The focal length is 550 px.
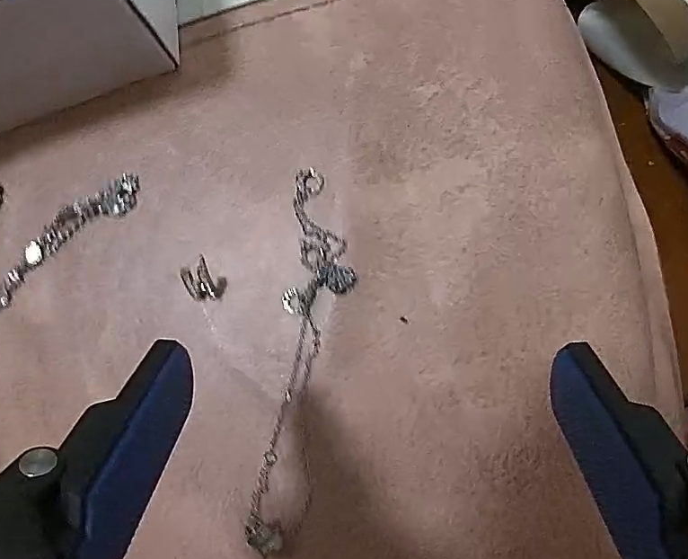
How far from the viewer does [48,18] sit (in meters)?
0.14

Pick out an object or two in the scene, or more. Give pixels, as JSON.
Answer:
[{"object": "thin necklace", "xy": [296, 366]}]

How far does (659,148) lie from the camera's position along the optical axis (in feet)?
1.86

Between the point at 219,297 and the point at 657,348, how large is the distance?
5.76 inches

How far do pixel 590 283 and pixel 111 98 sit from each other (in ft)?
0.60

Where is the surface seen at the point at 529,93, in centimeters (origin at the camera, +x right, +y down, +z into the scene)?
(6.1, -6.0, 16.8)

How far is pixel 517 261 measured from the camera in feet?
0.53

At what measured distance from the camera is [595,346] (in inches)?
6.00

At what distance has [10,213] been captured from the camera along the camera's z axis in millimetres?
190

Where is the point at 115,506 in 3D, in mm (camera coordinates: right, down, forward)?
(-35, 36, 76)

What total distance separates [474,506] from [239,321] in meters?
0.09

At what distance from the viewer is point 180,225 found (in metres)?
0.18

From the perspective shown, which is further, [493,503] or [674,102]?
[674,102]

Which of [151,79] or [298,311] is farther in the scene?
[151,79]

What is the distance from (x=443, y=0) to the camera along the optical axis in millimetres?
177

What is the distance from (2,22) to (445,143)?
0.15 meters

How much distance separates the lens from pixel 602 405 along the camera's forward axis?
0.286 ft

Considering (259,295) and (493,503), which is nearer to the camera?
(493,503)
